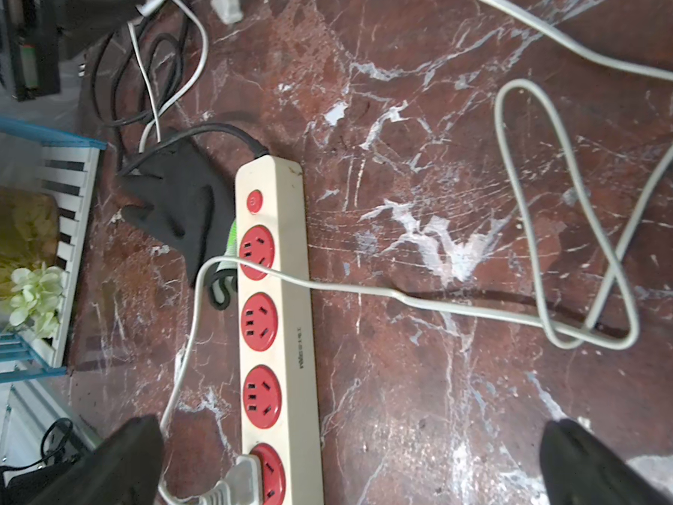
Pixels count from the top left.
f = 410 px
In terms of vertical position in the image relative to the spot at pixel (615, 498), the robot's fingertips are further up.
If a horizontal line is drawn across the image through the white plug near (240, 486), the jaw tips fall above it.
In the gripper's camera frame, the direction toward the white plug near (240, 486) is down.
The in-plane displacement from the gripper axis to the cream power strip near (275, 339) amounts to 5.0 cm to the left and 10.8 cm down.
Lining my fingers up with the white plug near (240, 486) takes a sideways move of 6.7 cm to the left.
